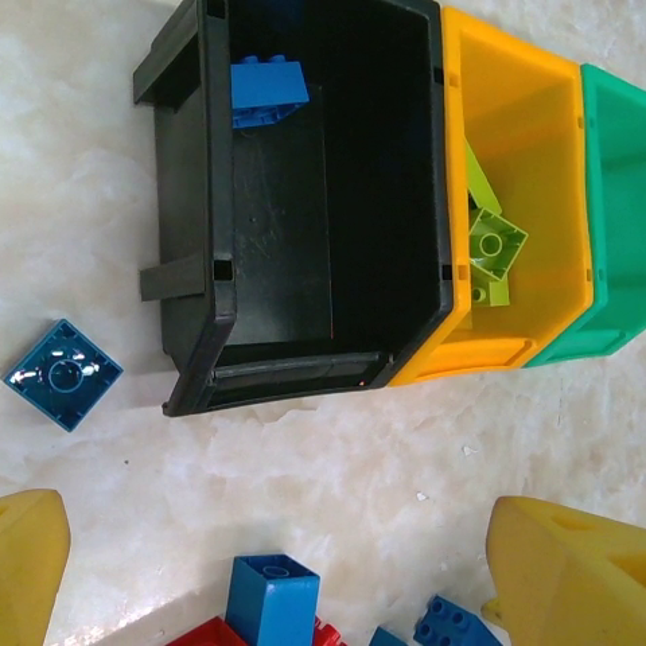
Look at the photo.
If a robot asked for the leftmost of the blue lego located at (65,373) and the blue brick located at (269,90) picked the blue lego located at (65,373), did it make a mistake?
no

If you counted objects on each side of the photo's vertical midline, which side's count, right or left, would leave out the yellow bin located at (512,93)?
left

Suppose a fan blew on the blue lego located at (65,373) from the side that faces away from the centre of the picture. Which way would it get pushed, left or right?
right

